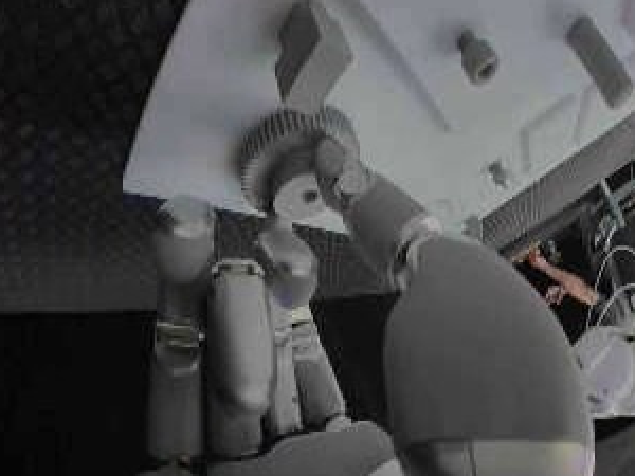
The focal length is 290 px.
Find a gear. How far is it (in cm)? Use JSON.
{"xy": [286, 134], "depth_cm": 11.3}
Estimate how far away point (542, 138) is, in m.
0.219
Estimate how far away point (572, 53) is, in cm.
11.9
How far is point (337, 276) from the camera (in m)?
0.361
